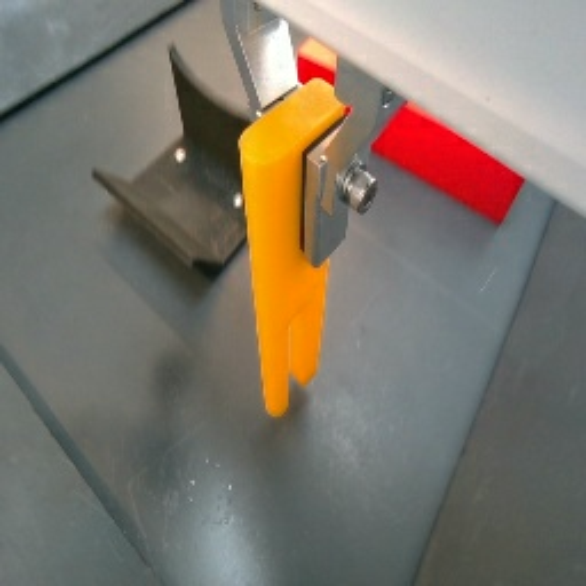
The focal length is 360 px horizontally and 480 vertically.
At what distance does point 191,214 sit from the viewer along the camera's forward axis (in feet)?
1.051

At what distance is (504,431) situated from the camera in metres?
0.222

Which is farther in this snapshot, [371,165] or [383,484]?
[371,165]

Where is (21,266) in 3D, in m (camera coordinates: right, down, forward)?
(-0.225, -0.017, 0.300)

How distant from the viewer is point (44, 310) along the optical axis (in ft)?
0.926

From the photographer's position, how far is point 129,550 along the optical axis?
201 millimetres

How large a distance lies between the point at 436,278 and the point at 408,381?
0.080 metres

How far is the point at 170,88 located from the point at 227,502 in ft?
1.148

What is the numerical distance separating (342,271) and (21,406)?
9.55 inches

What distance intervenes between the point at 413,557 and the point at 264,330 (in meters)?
0.141

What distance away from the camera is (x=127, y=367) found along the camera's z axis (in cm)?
26.3

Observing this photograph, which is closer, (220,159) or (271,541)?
(271,541)

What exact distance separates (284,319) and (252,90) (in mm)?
79

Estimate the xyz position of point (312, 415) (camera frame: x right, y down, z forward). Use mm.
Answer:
(18, 64, 250)

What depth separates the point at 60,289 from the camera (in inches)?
11.46

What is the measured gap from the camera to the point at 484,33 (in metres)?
0.061

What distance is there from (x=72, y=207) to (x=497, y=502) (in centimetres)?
37.6

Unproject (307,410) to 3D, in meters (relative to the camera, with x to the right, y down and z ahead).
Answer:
(0.015, 0.062, 0.251)

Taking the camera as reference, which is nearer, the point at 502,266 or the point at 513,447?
the point at 513,447

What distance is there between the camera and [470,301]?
292mm

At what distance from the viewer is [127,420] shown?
9.67 inches

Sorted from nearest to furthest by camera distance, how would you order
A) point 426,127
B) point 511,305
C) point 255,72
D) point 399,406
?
point 255,72, point 399,406, point 511,305, point 426,127

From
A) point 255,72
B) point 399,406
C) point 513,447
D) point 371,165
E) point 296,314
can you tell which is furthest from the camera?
point 371,165
